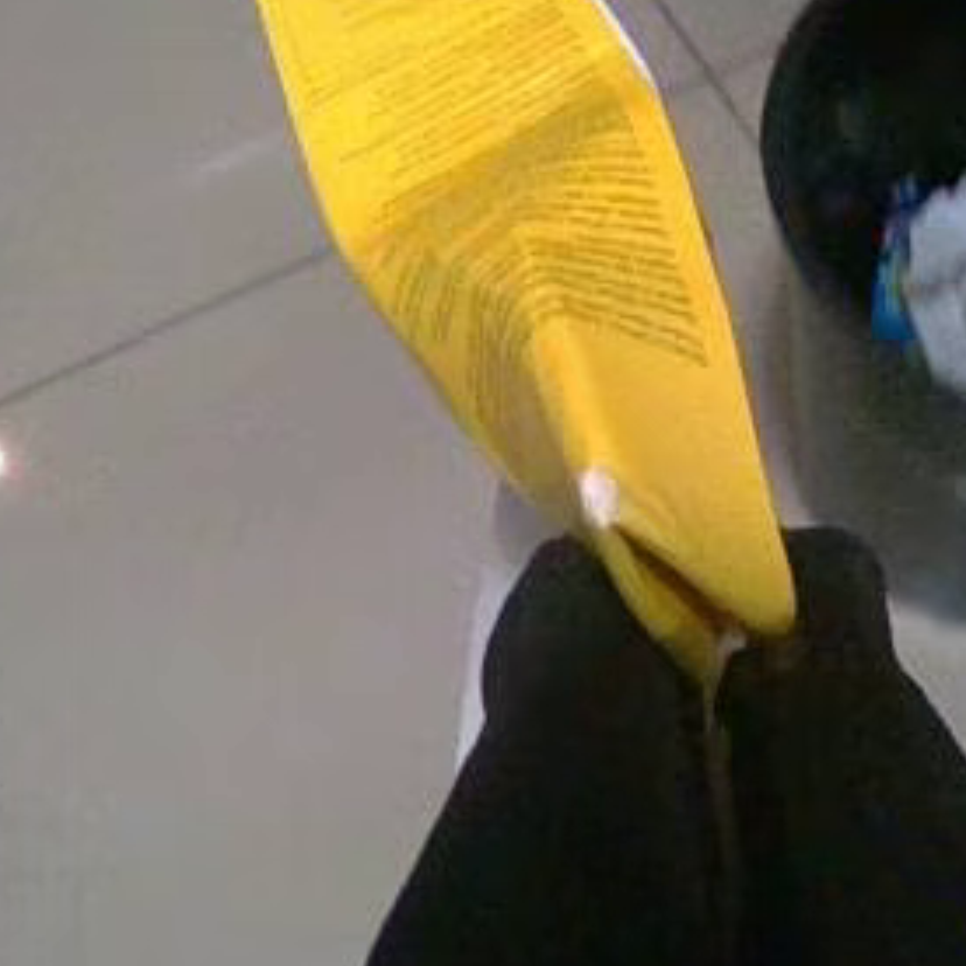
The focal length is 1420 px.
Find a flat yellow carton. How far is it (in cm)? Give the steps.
Pixel: (484, 155)
Edges: (348, 270), (673, 131)
Apparent size = sqrt((673 - 348)^2 + (270 - 131)^2) = 353 px
Actual size ≈ 3.0 cm
Distance from the camera = focal length * actual size / apparent size = 1420 * 3.0 / 353 = 12.1 cm
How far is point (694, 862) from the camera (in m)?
0.068
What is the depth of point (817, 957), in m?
0.064
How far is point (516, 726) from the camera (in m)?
0.074
